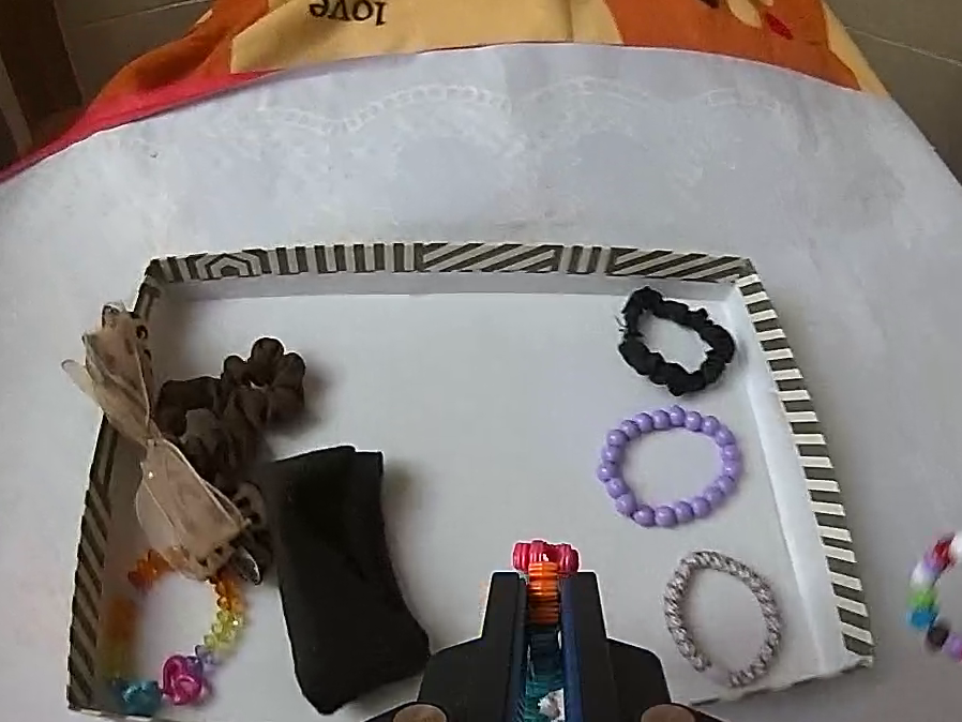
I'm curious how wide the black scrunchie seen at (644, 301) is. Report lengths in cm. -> roughly 6.1 centimeters
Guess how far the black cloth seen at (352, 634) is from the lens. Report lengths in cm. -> roughly 22.4 centimeters
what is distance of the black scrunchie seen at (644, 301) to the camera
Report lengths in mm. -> roughly 351 millimeters
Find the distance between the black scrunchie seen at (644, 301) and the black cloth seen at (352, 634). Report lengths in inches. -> roughly 9.0 inches
